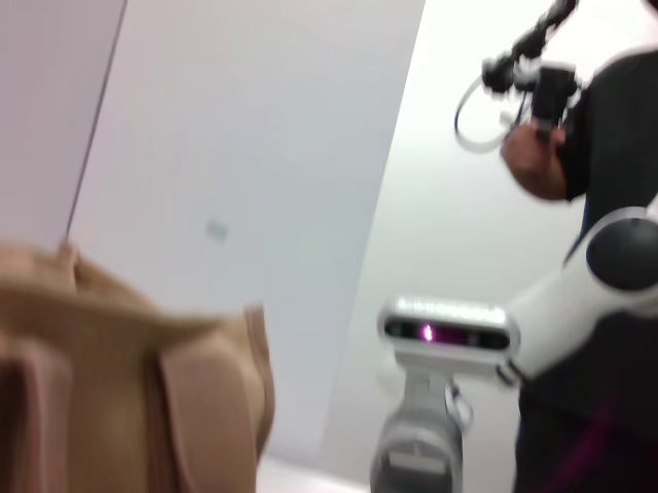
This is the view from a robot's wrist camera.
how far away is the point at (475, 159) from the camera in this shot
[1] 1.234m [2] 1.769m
[2]
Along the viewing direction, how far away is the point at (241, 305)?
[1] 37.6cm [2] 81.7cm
[2]
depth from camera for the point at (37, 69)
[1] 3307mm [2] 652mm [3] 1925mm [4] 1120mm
[2]
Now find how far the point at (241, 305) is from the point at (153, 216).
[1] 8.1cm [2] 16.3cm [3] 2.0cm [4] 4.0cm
[2]
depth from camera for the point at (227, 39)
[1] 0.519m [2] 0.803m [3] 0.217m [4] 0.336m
[2]
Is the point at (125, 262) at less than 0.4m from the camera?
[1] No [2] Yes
[1]
